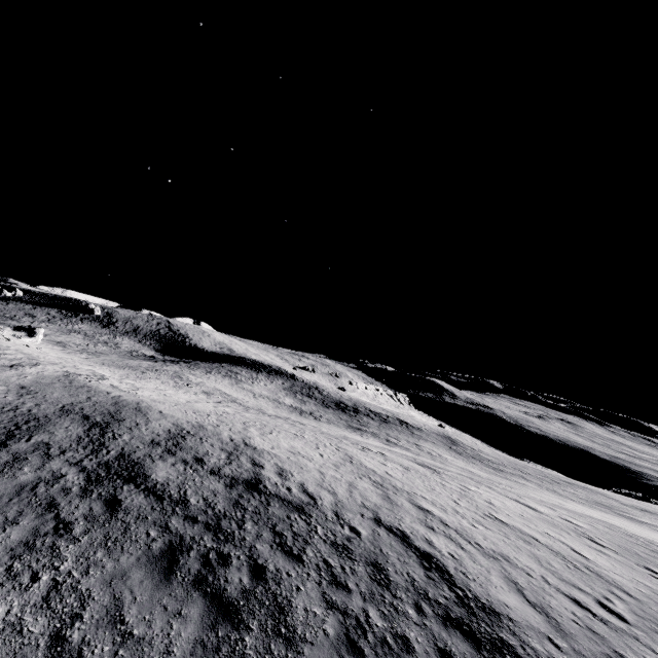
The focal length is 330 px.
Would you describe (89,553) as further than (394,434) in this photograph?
No

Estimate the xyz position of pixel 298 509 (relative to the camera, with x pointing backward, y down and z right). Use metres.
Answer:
(-10.23, 5.61, -0.94)

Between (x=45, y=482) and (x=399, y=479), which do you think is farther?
(x=399, y=479)

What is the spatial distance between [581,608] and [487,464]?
1841 inches

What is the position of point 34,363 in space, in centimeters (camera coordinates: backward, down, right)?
(-1728, 181, -1547)

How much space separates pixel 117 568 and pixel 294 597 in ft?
11.9

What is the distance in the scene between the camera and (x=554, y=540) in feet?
45.0

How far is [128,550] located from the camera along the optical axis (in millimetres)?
7070

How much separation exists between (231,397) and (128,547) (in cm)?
3900

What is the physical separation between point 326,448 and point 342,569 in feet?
33.7

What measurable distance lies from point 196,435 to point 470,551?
11.0 metres

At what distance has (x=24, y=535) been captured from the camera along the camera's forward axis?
22.1ft

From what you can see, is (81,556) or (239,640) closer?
(239,640)

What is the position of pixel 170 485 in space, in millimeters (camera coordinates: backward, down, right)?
(-9672, 4609, -4670)

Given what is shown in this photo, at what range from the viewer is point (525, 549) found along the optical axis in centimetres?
1183

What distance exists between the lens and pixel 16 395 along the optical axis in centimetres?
1276

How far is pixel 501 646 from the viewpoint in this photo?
707 centimetres

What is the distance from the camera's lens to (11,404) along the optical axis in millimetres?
11875

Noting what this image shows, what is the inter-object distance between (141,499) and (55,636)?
3.73 m

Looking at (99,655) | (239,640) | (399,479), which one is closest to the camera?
(99,655)

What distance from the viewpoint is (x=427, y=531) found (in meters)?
11.1

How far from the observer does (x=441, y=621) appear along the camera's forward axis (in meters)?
7.30

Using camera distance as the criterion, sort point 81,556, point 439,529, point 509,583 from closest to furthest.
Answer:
point 81,556 → point 509,583 → point 439,529
